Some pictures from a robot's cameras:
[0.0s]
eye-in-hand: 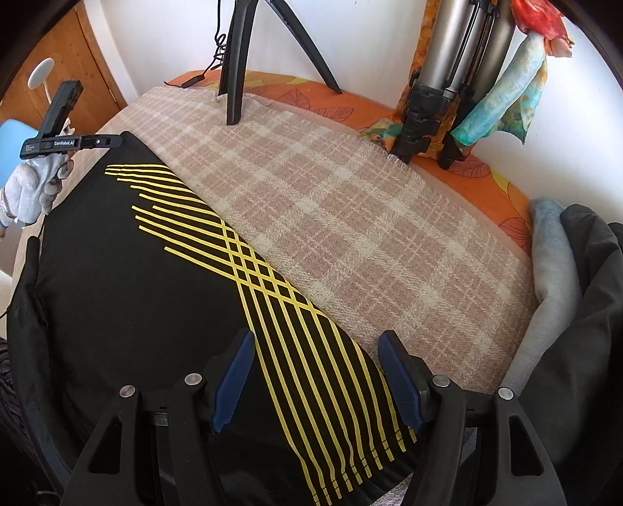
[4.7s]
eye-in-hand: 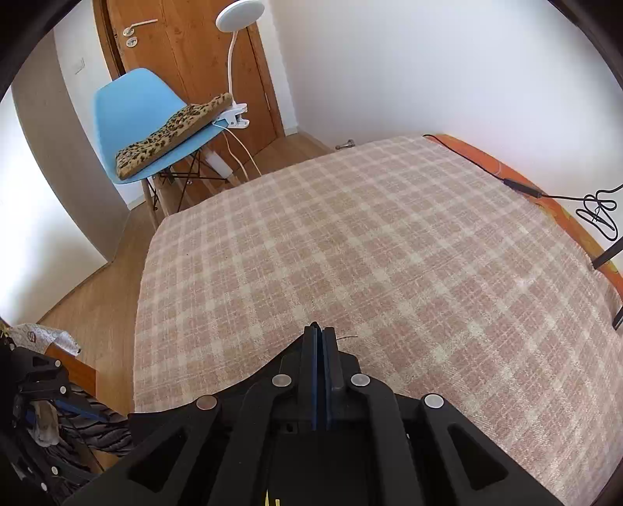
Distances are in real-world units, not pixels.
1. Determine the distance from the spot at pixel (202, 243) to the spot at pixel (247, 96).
Roughly 132.9 cm in a straight line.
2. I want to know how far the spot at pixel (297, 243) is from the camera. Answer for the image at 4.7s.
Somewhere near 25.5 cm.
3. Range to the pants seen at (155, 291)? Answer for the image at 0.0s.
13.9 cm from the camera.
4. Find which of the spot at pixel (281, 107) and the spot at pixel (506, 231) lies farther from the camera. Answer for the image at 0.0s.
the spot at pixel (281, 107)
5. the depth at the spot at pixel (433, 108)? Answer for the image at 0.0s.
11.5 cm.
